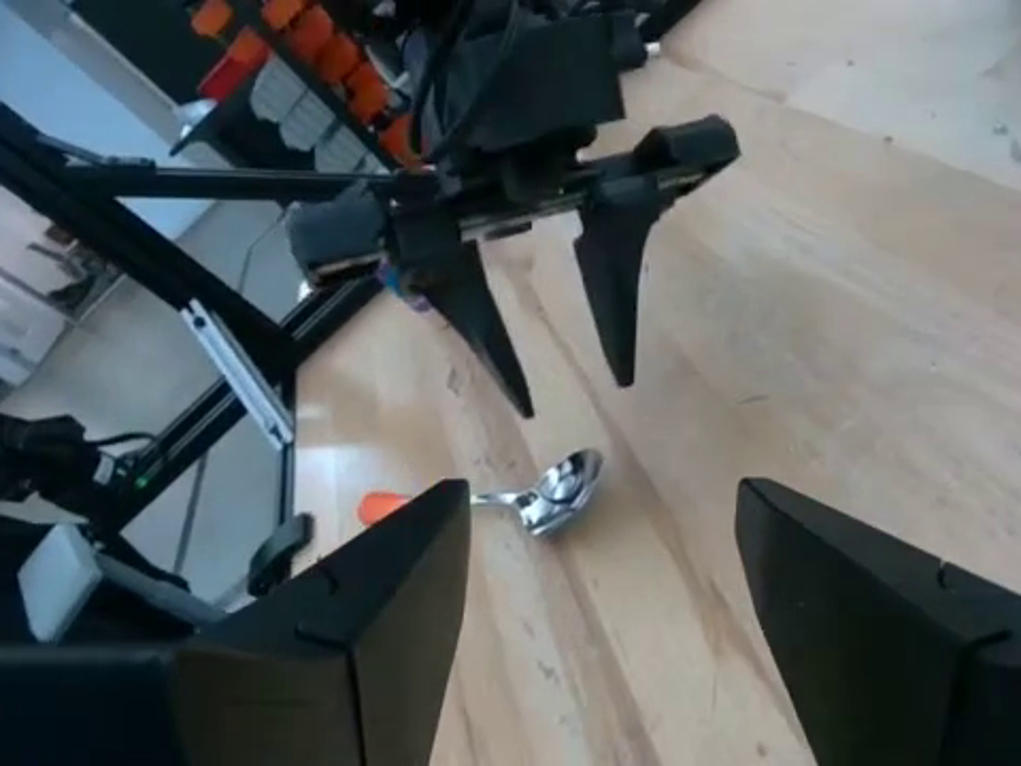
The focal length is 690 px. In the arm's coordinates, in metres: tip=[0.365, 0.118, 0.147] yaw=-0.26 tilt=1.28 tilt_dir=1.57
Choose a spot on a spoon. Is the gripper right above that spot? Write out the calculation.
Spoon: at (547, 494)
Spot straight below the gripper: (927, 761)
Gap right in the picture ≈ -0.109 m
Gap up in the picture ≈ 0.130 m
Picture right, in the arm's axes = (cos(yaw), sin(yaw)) = (cos(-0.26), sin(-0.26)) = (0.966, -0.257)
Picture up, in the arm's axes = (-sin(yaw), cos(yaw)) = (0.257, 0.966)
Move = gap right × picture right + gap up × picture up = -0.109 × (0.966, -0.257) + 0.130 × (0.257, 0.966) = (-0.072, 0.154) m
Target = tip + move = (0.365, 0.118) + (-0.072, 0.154) = (0.293, 0.272) m
Length of the move = √((-0.072)² + 0.154²) = 0.170 m
Lined up (within 0.02 m)? 0.170 ≥ 0.02, so no
